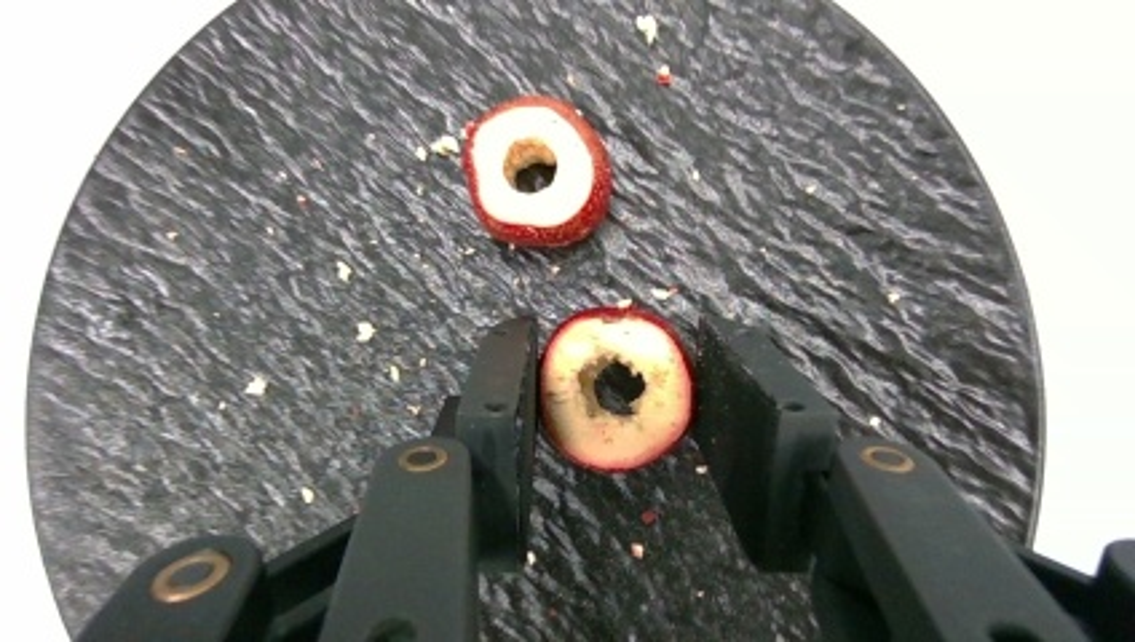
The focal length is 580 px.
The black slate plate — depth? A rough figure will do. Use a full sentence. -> The camera sees the black slate plate at a depth of 12 centimeters.
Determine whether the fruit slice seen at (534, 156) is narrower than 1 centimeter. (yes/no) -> No
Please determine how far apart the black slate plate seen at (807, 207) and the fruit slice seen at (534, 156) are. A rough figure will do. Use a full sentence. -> Taking depth into account, the black slate plate seen at (807, 207) and the fruit slice seen at (534, 156) are 6 centimeters apart.
